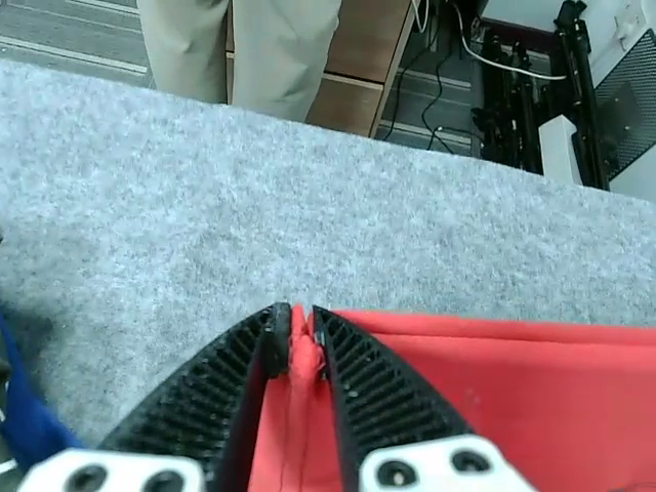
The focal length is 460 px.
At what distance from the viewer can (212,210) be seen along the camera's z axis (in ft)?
0.967

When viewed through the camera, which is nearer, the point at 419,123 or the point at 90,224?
the point at 90,224

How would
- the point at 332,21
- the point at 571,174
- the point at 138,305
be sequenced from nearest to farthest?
the point at 138,305
the point at 332,21
the point at 571,174

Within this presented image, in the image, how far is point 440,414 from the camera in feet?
0.293

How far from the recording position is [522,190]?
309 millimetres

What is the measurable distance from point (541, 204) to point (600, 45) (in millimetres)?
957

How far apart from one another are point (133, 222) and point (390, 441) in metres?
0.245

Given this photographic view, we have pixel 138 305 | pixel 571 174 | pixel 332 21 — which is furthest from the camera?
pixel 571 174

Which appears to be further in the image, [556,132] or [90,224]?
[556,132]

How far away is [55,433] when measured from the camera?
0.731ft

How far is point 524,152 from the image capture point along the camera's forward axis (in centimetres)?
106.4

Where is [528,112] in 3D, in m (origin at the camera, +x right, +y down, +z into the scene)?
(0.500, -0.300, 1.095)

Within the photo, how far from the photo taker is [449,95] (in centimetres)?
123.8

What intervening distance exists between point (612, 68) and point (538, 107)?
0.535 ft

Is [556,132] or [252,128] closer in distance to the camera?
[252,128]

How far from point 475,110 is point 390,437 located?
3.972 ft

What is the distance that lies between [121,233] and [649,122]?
39.24 inches

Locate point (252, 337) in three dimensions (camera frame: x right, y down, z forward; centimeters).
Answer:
(-1.6, 2.5, 11.9)

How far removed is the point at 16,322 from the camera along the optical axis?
25.7 cm

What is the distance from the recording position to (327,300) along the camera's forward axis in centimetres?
26.8

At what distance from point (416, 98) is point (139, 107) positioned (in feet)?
3.327

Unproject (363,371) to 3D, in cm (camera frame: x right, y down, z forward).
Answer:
(1.1, 2.9, 10.3)

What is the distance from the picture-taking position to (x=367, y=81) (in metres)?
0.939
